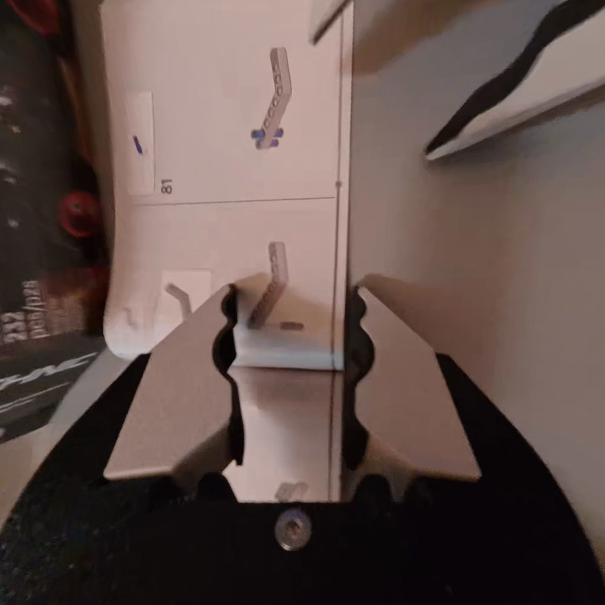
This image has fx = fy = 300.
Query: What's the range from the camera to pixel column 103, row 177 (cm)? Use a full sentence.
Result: Pixel column 103, row 177 has a depth from the camera of 17.4 centimeters.
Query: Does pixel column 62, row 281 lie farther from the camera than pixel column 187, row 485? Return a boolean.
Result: True
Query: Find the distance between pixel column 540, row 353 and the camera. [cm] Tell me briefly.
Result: The scene depth at pixel column 540, row 353 is 14.3 centimeters.
